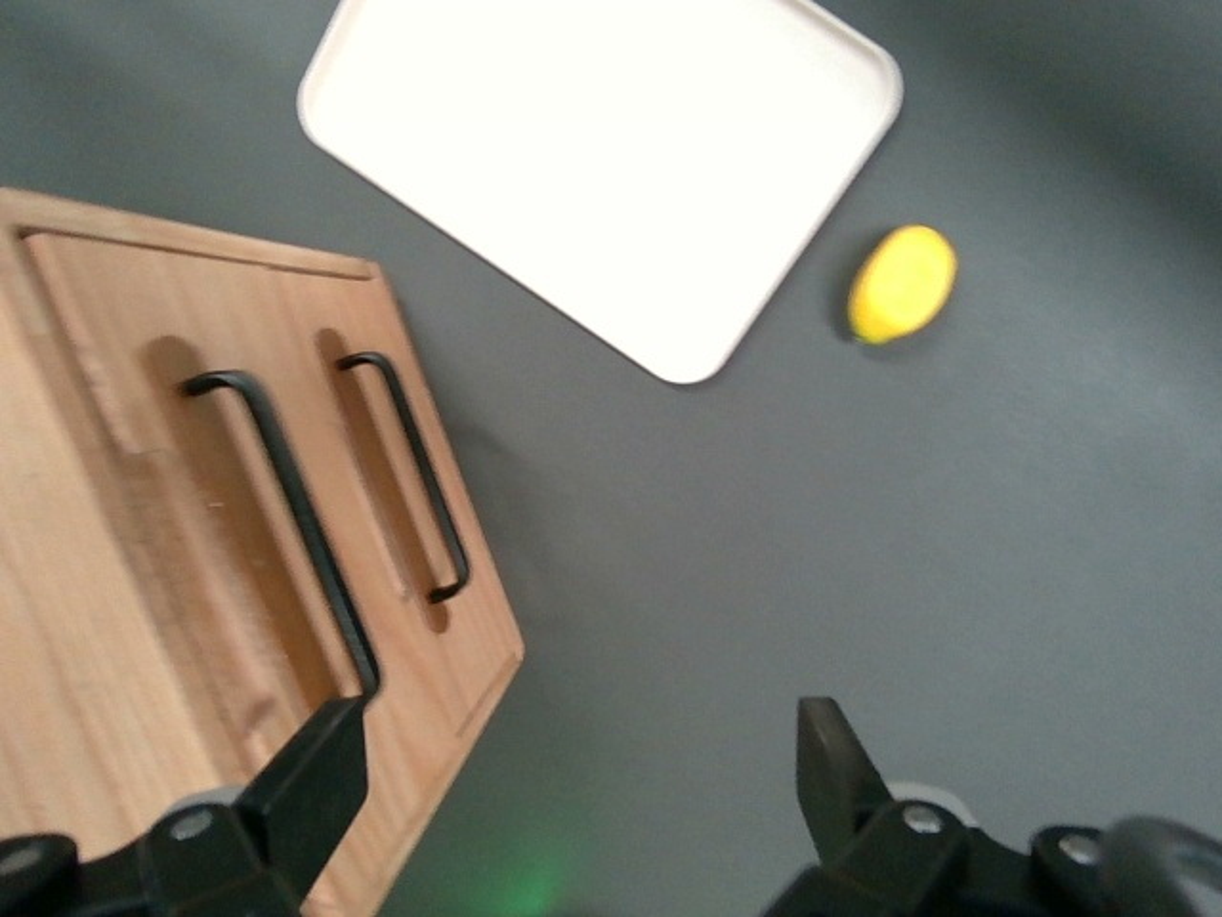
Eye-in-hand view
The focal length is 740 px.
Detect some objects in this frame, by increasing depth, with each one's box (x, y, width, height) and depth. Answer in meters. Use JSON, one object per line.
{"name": "wooden cabinet", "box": [0, 191, 521, 724], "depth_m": 0.274}
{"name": "yellow lemon", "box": [848, 225, 109, 119], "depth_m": 0.492}
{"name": "white tray", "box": [298, 0, 603, 382], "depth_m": 0.534}

